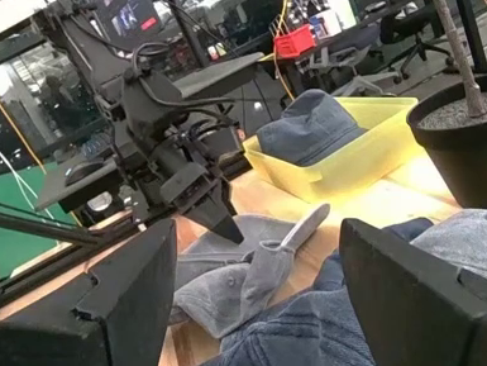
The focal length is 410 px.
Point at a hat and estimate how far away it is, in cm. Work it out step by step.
Position in the image: (315, 127)
Edge pixels: (278, 158), (340, 106)
Apparent span = √((340 − 278)² + (158 − 106)²) = 81 px
Real span ≈ 12.5 cm
Depth = focal length × real span ÷ apparent span = 410 × 12.5 ÷ 81 = 63.3 cm
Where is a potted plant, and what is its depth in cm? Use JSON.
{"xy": [462, 139], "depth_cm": 33.7}
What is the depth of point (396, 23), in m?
3.546
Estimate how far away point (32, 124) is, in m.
3.563
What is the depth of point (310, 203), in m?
0.546
